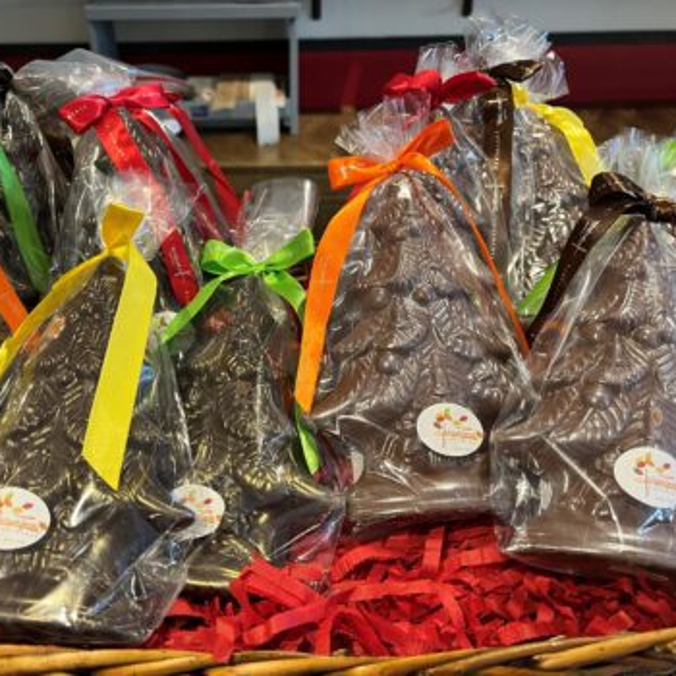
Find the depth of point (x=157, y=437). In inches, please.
22.0 inches
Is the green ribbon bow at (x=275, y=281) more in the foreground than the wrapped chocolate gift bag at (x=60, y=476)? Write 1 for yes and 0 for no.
0
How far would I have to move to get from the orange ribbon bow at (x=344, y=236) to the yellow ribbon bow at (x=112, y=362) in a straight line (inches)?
5.9 inches
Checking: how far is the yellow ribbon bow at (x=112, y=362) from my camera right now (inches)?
21.6 inches
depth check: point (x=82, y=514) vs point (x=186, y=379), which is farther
point (x=186, y=379)
